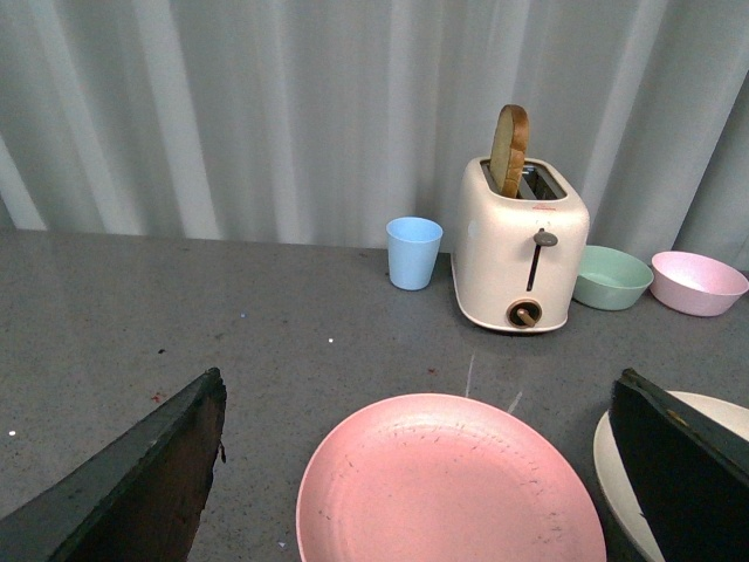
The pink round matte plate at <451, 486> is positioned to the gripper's right.
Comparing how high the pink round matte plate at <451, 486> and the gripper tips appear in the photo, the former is lower.
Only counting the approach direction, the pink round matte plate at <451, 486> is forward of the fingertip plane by 18.4 cm.
